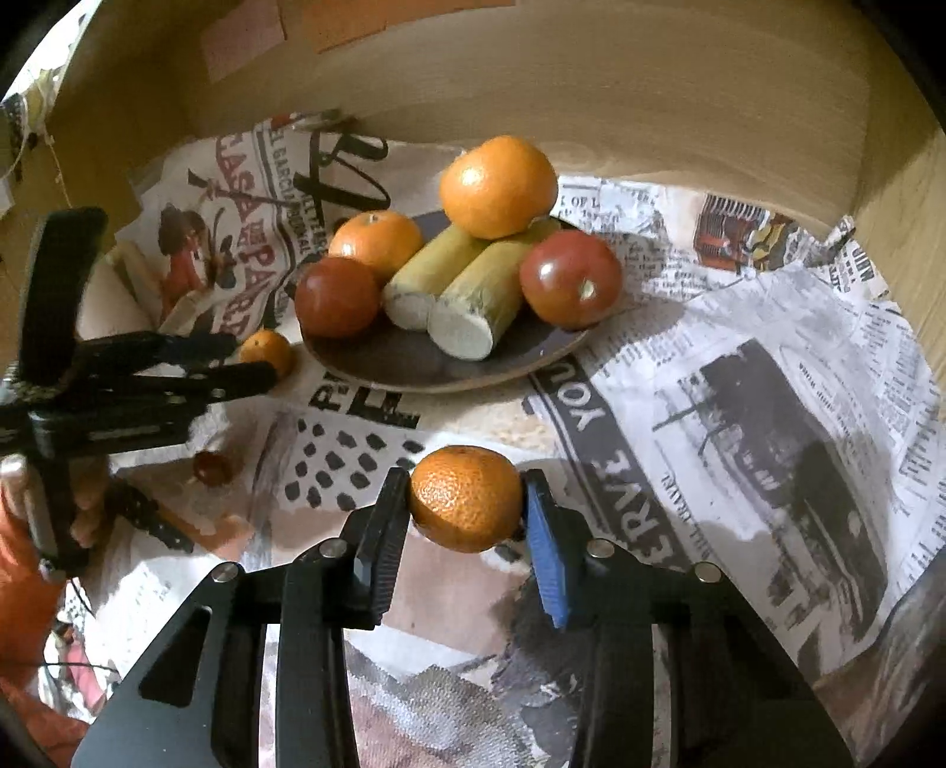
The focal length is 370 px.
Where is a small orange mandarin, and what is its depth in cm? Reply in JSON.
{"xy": [465, 498], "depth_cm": 10.0}
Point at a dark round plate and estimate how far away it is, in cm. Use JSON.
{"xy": [532, 360], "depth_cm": 16.2}
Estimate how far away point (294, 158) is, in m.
0.233
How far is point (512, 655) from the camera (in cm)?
9.7
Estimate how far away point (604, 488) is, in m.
0.136
